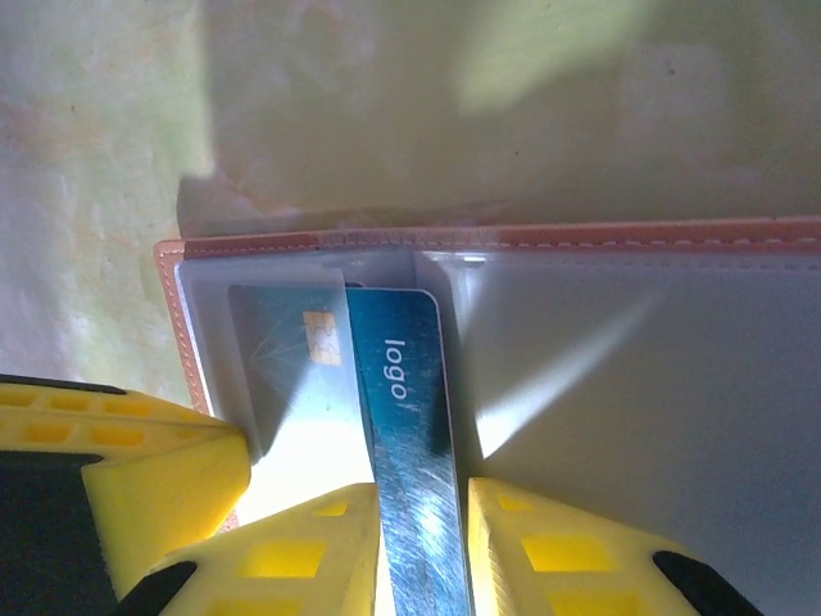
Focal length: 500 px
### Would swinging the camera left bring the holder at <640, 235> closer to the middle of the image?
no

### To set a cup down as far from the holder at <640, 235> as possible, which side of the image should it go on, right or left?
left

